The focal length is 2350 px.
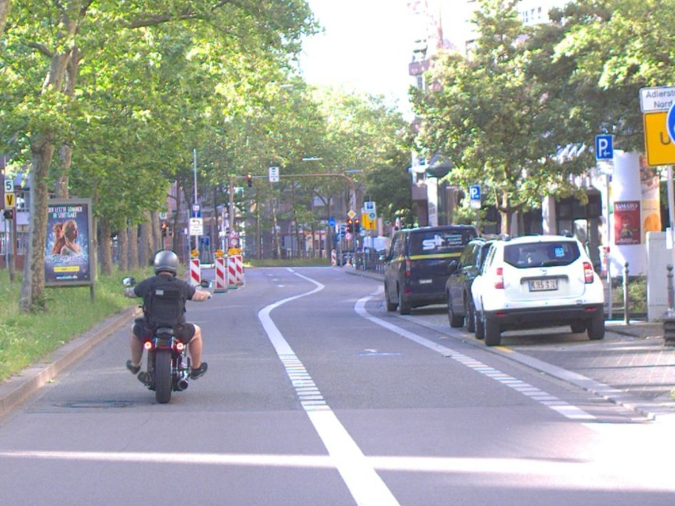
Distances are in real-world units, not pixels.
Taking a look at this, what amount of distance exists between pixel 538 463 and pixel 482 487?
181cm

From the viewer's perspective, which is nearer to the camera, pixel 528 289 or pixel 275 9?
pixel 528 289

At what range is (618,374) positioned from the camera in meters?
28.7

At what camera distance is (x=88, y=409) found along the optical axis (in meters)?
24.3

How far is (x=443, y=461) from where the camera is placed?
690 inches

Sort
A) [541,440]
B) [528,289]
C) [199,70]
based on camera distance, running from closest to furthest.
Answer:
[541,440] → [528,289] → [199,70]

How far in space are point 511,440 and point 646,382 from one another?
301 inches

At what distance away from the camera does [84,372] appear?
3112cm

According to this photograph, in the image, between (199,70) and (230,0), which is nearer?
(230,0)

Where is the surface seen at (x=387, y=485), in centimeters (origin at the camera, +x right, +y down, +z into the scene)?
(34, 156, 1588)

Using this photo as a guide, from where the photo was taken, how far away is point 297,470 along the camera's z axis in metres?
17.0

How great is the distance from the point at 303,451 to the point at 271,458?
0.60 m

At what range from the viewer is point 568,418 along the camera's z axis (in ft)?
72.9

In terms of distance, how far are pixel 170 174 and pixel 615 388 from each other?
43.9 metres

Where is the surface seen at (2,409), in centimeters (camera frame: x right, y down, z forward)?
(-314, 146, 2194)

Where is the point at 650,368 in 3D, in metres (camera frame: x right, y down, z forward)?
(3.94, 1.44, 29.80)

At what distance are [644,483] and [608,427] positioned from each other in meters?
5.53

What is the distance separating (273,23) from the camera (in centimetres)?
5741

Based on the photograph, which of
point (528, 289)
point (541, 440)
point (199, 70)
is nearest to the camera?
point (541, 440)

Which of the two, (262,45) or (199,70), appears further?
(199,70)

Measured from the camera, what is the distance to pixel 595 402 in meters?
24.2

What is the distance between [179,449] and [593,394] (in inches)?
297

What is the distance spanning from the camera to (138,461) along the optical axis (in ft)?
58.2
